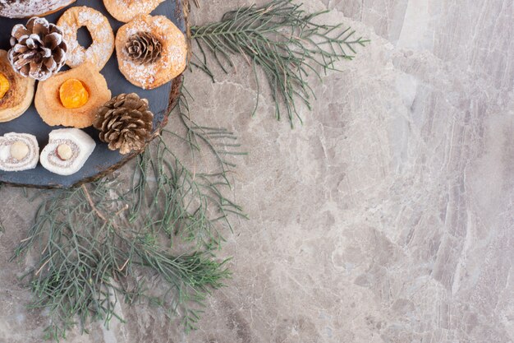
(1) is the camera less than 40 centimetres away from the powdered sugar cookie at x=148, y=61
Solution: No
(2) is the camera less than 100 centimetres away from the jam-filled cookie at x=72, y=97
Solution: Yes
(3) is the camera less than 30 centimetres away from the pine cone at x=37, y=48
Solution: No
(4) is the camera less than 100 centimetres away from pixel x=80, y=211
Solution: Yes
